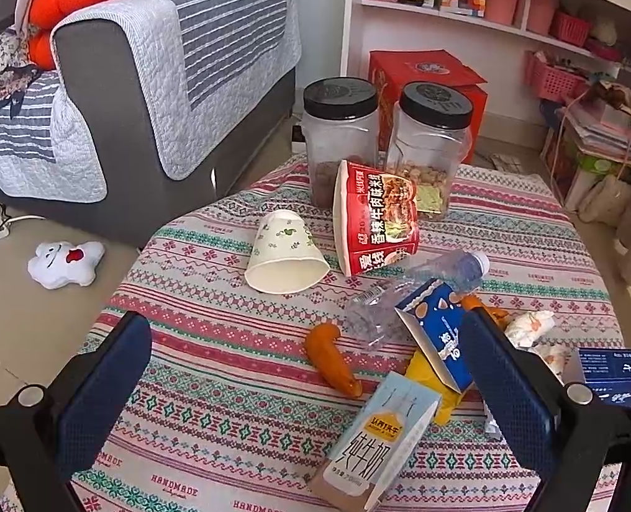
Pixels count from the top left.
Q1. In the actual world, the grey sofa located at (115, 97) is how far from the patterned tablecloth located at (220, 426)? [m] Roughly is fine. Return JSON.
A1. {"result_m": 0.49}

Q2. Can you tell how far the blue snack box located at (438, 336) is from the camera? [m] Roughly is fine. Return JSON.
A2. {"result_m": 0.33}

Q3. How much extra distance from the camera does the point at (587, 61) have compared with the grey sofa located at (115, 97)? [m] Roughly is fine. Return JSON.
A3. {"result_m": 0.44}

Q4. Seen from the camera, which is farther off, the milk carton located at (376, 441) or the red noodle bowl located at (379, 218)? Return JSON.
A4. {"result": "red noodle bowl"}

